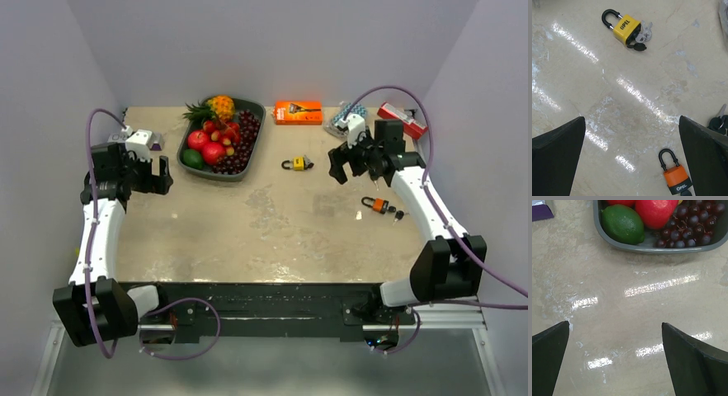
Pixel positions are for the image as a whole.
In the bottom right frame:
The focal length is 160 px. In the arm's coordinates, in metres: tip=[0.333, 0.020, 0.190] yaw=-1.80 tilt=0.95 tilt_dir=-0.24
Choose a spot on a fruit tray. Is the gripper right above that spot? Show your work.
Fruit tray: pixel (653, 250)
Spot straight below the gripper: (616, 320)
Gap right in the image ≈ 0.064 m
Gap up in the image ≈ 0.123 m
Image right, in the arm's axes = (cos(yaw), sin(yaw)) = (cos(-1.80), sin(-1.80)) = (-0.227, -0.974)
Image up, in the arm's axes = (-sin(yaw), cos(yaw)) = (0.974, -0.227)
Move = gap right · image right + gap up · image up = 0.064 · (-0.227, -0.974) + 0.123 · (0.974, -0.227) = (0.105, -0.090) m
Goal = tip + move = (0.333, 0.020) + (0.105, -0.090) = (0.438, -0.070) m
Length of the move = √(0.105² + (-0.090)²) = 0.138 m
Lined up (within 0.02 m)? 0.138 ≥ 0.02, so no
